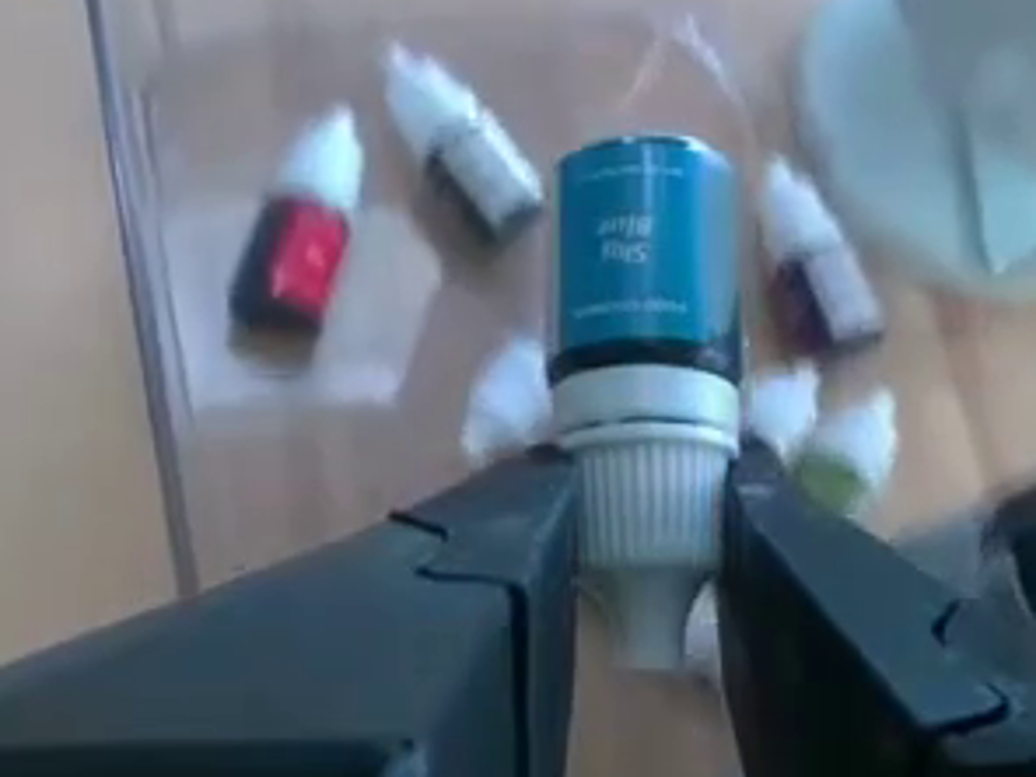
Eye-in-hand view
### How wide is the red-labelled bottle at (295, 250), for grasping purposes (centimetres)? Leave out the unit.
1.9

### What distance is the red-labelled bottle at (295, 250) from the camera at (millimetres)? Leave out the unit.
231

